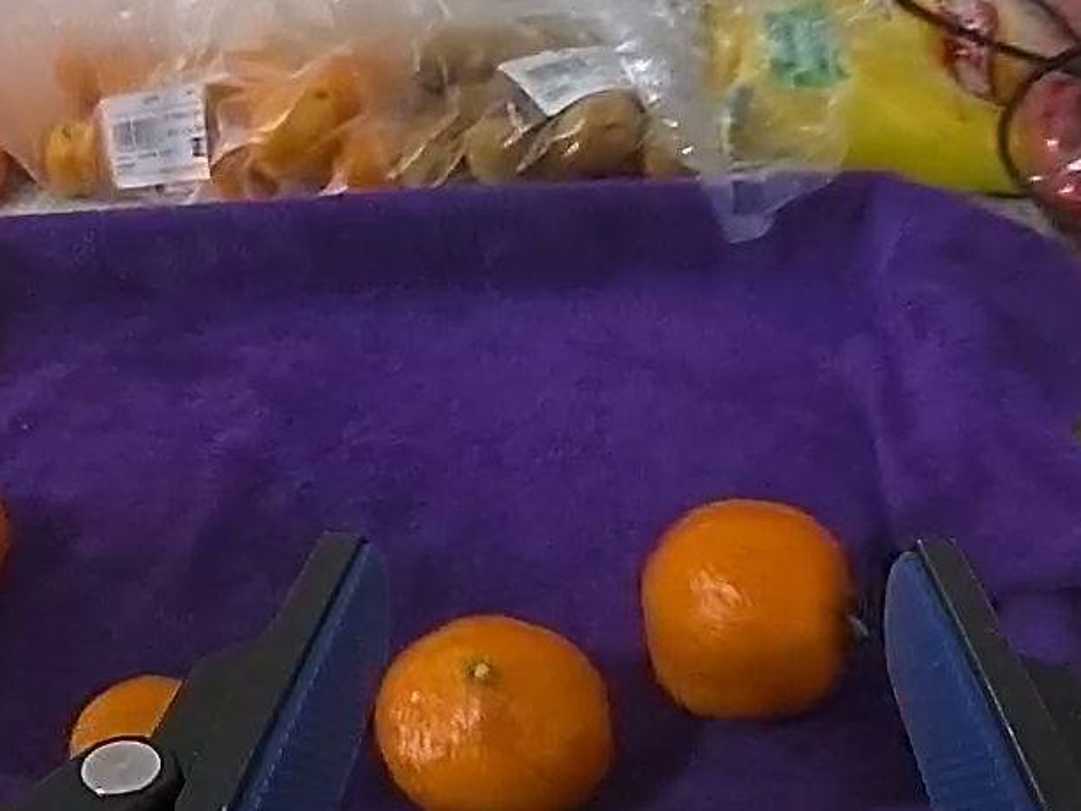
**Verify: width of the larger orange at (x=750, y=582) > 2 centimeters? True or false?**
true

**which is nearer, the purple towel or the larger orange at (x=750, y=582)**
The nearer one is the larger orange.

